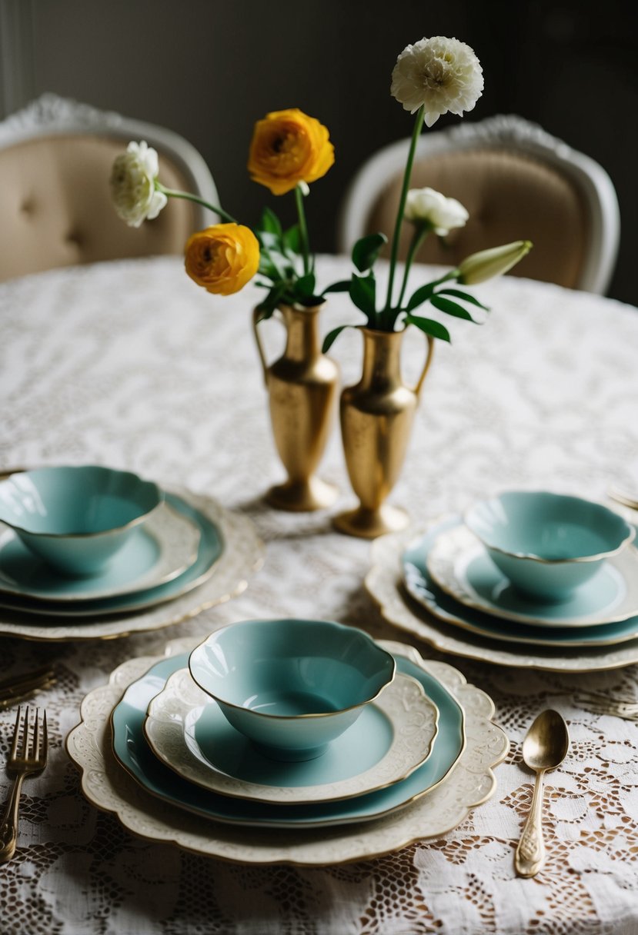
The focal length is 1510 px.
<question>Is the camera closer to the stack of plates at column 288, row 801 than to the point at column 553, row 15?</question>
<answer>Yes</answer>
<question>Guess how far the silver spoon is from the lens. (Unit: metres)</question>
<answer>1.11 m</answer>
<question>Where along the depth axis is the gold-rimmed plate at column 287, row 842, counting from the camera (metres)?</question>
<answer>1.00 m</answer>
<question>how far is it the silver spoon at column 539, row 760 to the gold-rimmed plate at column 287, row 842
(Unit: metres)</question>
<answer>0.22 m</answer>
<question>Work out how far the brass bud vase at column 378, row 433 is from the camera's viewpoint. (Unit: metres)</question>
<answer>1.40 m</answer>
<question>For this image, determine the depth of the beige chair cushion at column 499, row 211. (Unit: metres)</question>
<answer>2.50 m</answer>
